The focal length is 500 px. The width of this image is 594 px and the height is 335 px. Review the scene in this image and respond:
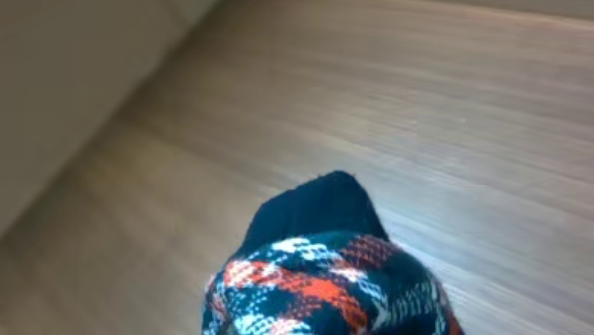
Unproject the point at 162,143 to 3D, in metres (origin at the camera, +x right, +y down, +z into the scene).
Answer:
(-0.161, -0.029, 0.583)

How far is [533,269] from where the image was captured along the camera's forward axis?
0.335 metres

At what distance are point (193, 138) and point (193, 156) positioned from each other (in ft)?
0.092

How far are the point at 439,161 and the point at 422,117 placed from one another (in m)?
0.051

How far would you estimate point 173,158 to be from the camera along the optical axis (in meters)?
0.556

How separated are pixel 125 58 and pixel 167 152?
0.545 feet

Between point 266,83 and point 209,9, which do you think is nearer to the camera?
point 266,83

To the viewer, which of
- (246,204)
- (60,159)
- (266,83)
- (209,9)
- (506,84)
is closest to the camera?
(506,84)

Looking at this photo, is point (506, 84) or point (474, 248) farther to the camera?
point (506, 84)

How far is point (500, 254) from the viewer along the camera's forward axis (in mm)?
350

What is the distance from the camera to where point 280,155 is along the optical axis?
49.0 cm

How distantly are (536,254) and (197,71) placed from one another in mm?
453

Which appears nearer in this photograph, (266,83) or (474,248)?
(474,248)

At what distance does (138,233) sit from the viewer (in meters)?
0.511

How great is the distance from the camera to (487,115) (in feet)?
1.369

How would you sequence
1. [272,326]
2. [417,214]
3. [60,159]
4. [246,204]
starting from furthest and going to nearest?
[60,159] → [246,204] → [417,214] → [272,326]

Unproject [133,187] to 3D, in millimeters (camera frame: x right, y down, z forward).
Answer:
(-188, 23, 558)

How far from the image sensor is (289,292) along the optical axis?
83mm

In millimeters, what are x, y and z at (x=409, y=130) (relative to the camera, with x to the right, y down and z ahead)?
(98, -32, 441)

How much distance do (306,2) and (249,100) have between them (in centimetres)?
15.8

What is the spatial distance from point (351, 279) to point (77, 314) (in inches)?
18.73

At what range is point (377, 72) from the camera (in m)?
0.498

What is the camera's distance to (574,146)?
14.60 inches
